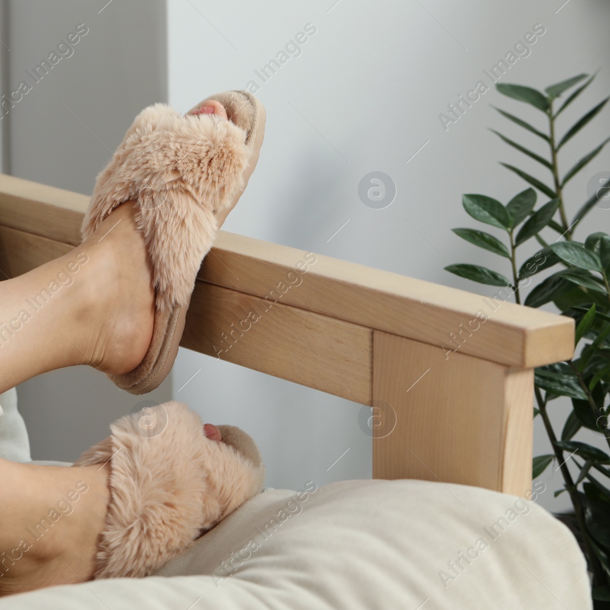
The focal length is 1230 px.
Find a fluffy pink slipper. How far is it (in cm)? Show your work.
Position in the image: (178, 204)
Endpoints: (134, 393), (214, 97)
Apparent size = √((214 - 134)² + (393 - 97)²) = 307 px
Physical size ≈ 24.9 cm
Distance = focal length · physical size / apparent size = 1230 · 24.9 / 307 = 99.8 cm
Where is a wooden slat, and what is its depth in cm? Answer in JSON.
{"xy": [323, 277], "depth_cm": 89.5}
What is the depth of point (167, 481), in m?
0.900
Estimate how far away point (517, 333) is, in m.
0.790
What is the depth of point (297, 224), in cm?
136.6
